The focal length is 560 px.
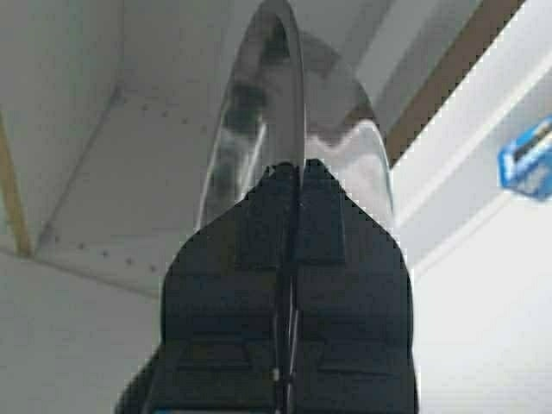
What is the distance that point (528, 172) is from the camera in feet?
2.196

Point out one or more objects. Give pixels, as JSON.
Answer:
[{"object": "bowl", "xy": [266, 78]}]

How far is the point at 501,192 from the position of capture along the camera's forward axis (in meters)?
0.835

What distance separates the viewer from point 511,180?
69.7 cm
